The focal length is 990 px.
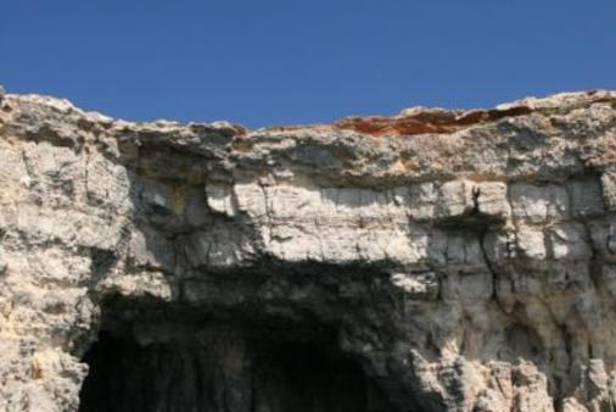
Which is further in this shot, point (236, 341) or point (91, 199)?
point (236, 341)

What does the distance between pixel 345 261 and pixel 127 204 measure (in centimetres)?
661

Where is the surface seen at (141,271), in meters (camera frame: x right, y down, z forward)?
(-5.01, 1.98, 30.13)

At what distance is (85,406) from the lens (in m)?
36.3

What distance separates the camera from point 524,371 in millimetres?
29341

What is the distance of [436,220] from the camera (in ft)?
97.8

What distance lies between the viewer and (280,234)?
29525 mm

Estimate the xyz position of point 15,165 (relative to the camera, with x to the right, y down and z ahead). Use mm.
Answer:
(-7863, -1079, 27163)

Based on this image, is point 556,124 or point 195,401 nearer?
point 556,124

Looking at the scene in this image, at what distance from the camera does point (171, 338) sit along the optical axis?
32.9 metres

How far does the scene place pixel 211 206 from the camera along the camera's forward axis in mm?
29624

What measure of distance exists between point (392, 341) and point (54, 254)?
10.5m

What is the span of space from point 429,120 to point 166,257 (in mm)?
9599

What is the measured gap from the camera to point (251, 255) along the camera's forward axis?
29.6 meters

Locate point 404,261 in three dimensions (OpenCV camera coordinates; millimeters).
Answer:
(2912, 1665, 29665)

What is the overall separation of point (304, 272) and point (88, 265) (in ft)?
21.1

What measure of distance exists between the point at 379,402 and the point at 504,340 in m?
5.66

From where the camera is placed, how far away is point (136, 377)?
3522 centimetres

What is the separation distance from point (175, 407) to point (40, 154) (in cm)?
1133

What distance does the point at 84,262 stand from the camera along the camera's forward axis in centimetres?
2778

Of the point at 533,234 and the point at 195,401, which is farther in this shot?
the point at 195,401
